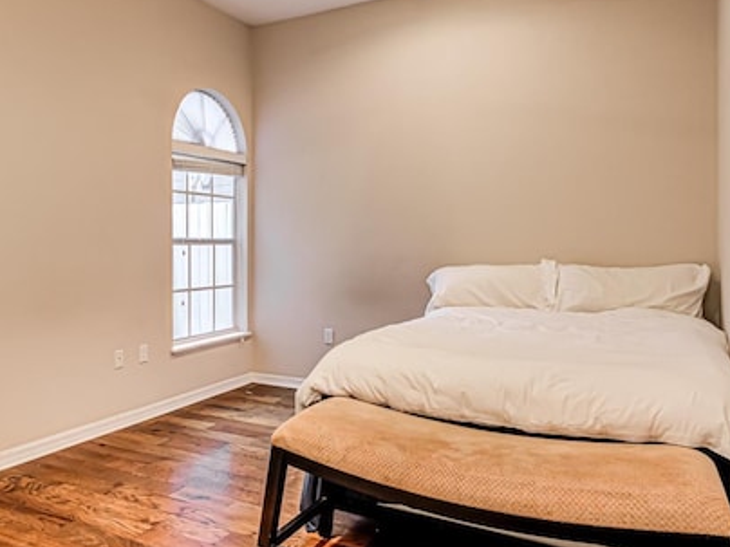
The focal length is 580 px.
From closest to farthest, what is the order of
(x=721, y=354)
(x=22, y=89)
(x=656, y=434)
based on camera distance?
(x=656, y=434), (x=721, y=354), (x=22, y=89)

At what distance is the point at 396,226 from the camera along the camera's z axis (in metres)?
4.20

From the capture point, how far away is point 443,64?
13.1 feet

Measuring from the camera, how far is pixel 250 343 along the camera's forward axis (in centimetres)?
473

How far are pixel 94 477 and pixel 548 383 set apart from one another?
83.9 inches

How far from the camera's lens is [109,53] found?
132 inches

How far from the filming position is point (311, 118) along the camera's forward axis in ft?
14.6

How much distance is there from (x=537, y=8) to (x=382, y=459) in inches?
126

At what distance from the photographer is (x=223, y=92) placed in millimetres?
4330

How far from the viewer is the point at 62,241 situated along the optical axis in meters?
3.12

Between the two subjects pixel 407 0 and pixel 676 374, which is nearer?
pixel 676 374

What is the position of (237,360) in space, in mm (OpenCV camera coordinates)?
(-1016, 683, 4596)

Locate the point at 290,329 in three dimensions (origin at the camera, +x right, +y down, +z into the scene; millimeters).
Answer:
(-601, 439, 4610)

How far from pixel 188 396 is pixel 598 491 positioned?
3.14 meters

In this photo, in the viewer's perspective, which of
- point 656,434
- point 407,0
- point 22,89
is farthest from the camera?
point 407,0

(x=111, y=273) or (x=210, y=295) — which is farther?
(x=210, y=295)

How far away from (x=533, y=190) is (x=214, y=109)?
8.03 ft

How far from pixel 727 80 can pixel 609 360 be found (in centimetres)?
173

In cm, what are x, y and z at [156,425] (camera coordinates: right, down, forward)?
(-130, 94, 357)

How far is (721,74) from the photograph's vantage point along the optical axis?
10.3 ft

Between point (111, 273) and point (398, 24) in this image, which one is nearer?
point (111, 273)

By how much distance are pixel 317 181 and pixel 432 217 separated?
0.96m

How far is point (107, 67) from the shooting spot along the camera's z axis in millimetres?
3342
